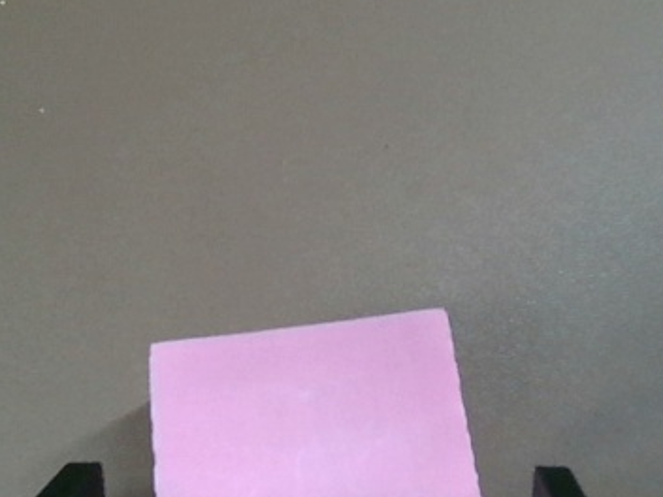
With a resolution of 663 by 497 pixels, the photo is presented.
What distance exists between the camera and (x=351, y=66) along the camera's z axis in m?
0.235

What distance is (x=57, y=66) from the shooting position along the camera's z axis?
224 millimetres

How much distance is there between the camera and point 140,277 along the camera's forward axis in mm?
208

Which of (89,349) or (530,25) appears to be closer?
(89,349)

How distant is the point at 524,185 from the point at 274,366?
119 mm

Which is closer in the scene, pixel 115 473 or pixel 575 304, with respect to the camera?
pixel 115 473

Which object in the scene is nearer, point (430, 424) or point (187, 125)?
point (430, 424)

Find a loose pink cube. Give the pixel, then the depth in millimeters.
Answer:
(317, 496), 138 millimeters

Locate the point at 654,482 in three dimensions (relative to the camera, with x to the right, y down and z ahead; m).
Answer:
(0.092, 0.067, 0.204)

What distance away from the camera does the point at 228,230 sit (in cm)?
21.4

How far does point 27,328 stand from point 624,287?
0.174 m

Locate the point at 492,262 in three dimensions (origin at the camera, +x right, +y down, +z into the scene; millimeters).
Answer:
(49, 4, 220)

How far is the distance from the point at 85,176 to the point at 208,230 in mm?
39

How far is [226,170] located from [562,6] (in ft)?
0.433

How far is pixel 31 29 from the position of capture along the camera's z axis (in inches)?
8.96

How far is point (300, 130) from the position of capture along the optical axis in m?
0.226

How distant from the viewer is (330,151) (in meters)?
0.225

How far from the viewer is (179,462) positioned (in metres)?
0.138
